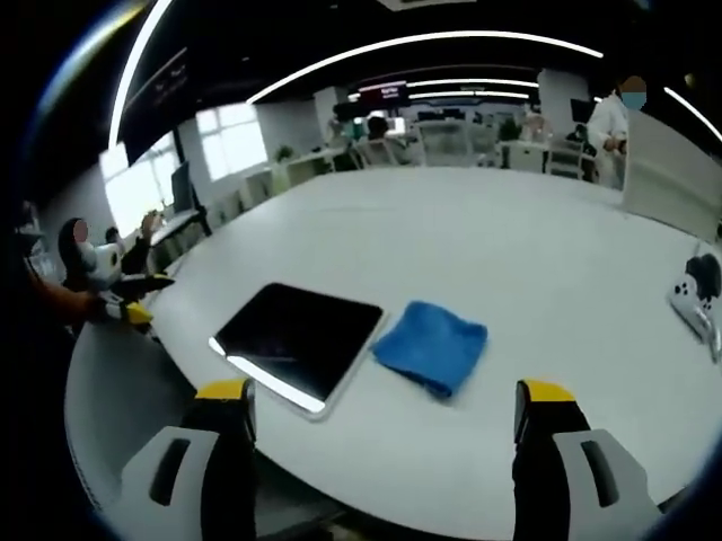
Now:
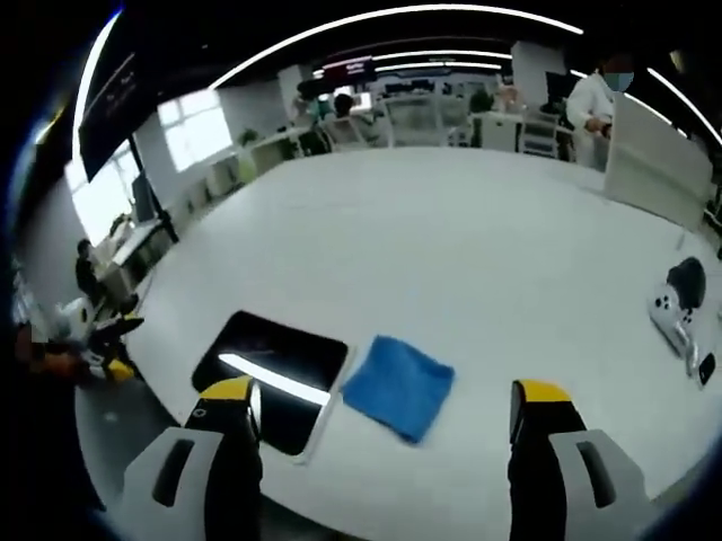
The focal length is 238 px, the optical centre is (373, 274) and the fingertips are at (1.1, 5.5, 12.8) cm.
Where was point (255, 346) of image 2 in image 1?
[284, 312]
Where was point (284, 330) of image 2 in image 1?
[317, 298]
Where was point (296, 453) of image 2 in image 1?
[314, 409]
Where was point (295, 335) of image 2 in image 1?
[327, 301]
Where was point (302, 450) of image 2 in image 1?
[323, 404]
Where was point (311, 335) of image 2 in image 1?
[345, 301]
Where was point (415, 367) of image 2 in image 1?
[448, 327]
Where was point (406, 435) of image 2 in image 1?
[440, 387]
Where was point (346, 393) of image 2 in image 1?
[377, 351]
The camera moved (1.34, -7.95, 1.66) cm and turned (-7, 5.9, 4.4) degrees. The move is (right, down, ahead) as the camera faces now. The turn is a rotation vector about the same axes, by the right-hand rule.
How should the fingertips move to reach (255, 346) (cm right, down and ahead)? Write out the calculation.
Same point in image 1: (284, 312)
Lens distortion: too large to triangulate
Depth ≈ 30.3 cm
Right of the camera ≈ -17.1 cm
Down from the camera ≈ 10.4 cm
From the fingertips = (right, down, depth) − fingertips = (-17.1, 10.4, 30.3) − (1.1, 5.5, 12.8) = (-18.2, 4.9, 17.5) cm
Between the fingers? no
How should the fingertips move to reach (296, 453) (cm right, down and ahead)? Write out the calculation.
Same point in image 1: (314, 409)
Lens distortion: too large to triangulate
Depth ≈ 19.0 cm
Right of the camera ≈ -8.2 cm
Down from the camera ≈ 19.0 cm
From the fingertips = (right, down, depth) − fingertips = (-8.2, 19.0, 19.0) − (1.1, 5.5, 12.8) = (-9.3, 13.5, 6.2) cm
Between the fingers? no
